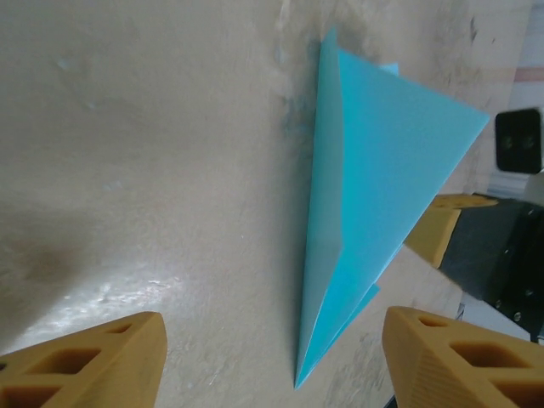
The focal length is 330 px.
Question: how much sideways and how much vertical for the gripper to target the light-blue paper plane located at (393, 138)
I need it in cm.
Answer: Right by 5.8 cm, up by 3.1 cm

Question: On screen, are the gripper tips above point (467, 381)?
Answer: Yes

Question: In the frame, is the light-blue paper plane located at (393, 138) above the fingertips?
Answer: Yes

